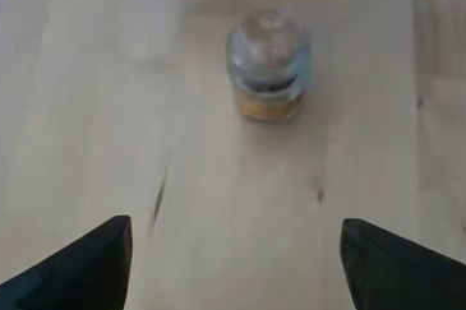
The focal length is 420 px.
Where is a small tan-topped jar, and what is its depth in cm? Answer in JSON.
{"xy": [268, 40], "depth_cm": 18.7}
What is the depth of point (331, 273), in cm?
20.8
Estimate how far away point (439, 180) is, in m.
0.210
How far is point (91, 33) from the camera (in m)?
0.273
